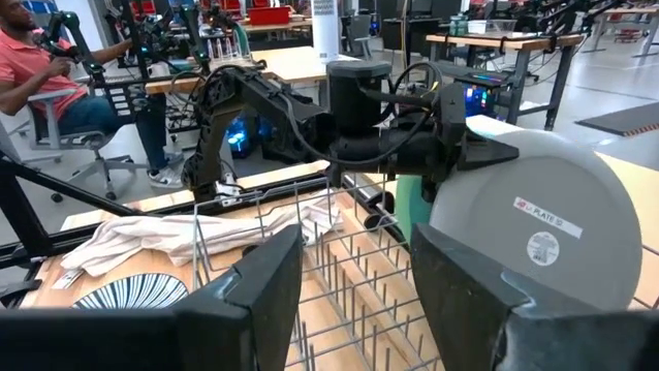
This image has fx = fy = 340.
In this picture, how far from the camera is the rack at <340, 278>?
Somewhere near 0.635m.
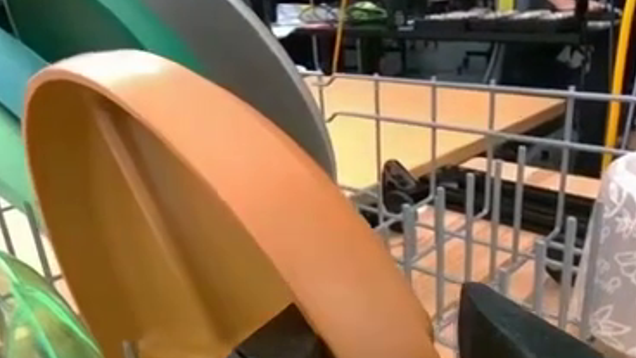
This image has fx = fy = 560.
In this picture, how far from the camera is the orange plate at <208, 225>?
Somewhere near 0.150m.
